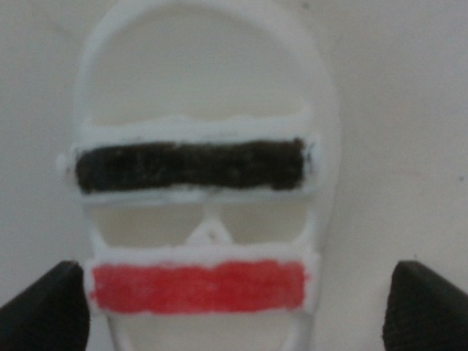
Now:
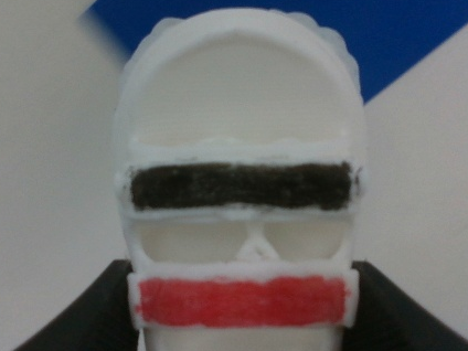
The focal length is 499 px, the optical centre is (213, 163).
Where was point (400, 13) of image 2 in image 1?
out of view
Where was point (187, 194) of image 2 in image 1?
moved
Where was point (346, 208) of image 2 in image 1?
moved
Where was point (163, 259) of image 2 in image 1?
moved
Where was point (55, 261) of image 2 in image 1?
out of view
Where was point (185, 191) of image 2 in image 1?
moved
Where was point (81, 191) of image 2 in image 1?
out of view
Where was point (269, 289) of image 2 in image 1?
moved
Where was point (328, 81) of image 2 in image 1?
moved
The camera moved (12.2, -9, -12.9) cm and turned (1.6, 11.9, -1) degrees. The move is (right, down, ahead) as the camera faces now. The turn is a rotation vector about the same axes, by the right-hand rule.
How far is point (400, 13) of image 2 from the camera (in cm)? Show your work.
Match in image 1: out of view, so can't triangulate
Depth ≈ 18.7 cm
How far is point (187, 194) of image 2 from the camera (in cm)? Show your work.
Match in image 1: it moved, so can't triangulate
Depth ≈ 9.1 cm
